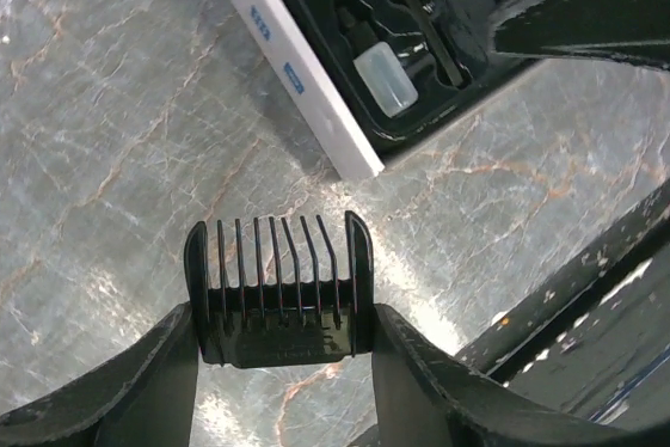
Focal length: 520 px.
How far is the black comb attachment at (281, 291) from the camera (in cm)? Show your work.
Actual size ≈ 4.7 cm
Edge pixels: (190, 298), (371, 285)
Size in the image = sqrt((371 - 190)^2 + (298 - 285)^2) = 181 px
Distance = focal length * actual size / size in the image = 520 * 4.7 / 181 = 13.5 cm
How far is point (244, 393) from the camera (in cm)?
29.3
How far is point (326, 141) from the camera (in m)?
0.270
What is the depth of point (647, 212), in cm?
34.1
